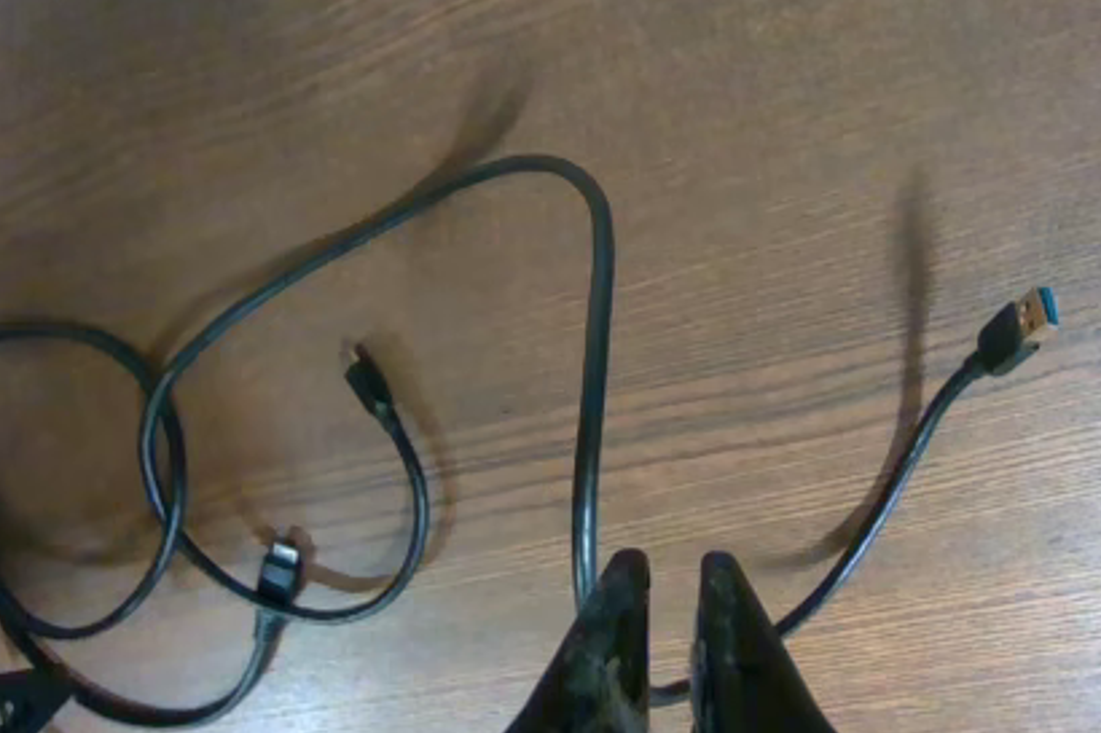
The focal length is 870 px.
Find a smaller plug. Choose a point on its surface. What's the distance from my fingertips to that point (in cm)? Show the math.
Where the fingertips would meet: at (661, 614), depth ≈ 9.5 cm
Smaller plug: at (1027, 323), depth ≈ 27.2 cm
Ahead = object depth - fingertip depth = 27.2 - 9.5 = 17.7 cm
Right of the fingertips ≈ 11.4 cm
Down from the fingertips ≈ -2.6 cm
Distance = sqrt(ahead^2 + right^2 + down^2) = sqrt(17.7^2 + 11.4^2 + (-2.6)^2) = 21.2 cm
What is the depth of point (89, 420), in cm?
38.3
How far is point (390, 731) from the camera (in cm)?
37.1
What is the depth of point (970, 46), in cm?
27.8
